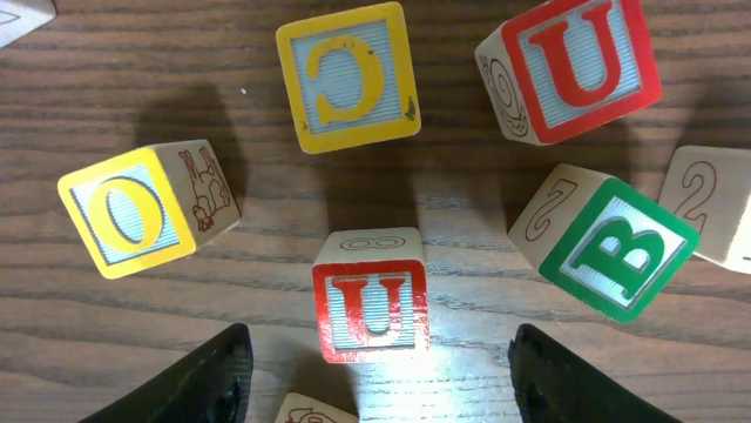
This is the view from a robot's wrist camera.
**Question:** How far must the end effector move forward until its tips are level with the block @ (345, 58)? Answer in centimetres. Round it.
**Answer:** About 2 centimetres along the axis.

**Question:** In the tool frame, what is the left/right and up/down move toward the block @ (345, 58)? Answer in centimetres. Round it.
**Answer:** It's 1 centimetre left and 7 centimetres up.

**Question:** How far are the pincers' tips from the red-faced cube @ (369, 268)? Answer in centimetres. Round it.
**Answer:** It's 2 centimetres.

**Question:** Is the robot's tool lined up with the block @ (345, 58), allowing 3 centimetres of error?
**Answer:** no

